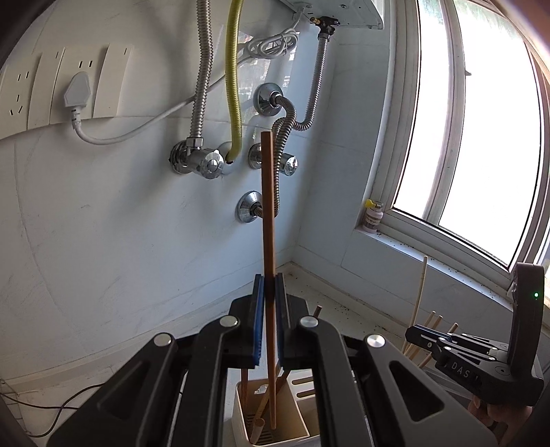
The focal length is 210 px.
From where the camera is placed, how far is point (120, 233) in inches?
8.97

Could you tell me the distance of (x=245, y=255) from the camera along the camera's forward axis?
1.524ft

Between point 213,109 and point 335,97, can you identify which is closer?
point 213,109

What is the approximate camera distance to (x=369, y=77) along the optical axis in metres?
0.370

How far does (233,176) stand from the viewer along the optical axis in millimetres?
344

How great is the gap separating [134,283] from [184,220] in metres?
0.131

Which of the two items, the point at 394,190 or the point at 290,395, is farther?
the point at 394,190

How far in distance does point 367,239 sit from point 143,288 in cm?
48.8

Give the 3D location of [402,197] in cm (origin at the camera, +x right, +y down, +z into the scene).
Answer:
(35.1, -9.0, 48.8)

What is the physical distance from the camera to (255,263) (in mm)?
506

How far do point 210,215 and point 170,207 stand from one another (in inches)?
3.06

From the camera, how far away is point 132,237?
0.802 feet

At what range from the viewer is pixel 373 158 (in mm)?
430

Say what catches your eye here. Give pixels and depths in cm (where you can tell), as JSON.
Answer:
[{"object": "yellow hose", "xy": [234, 69], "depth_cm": 20.1}, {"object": "cream utensil holder", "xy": [299, 430]}, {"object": "white plug", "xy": [77, 93]}, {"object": "reddish-brown chopstick", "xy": [268, 206]}]

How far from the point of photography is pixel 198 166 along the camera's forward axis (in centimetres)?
21.5

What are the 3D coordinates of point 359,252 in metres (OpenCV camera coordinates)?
(0.220, 0.056, 0.504)

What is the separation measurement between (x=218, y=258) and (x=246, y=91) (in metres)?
0.305

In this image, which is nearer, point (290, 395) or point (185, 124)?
point (290, 395)
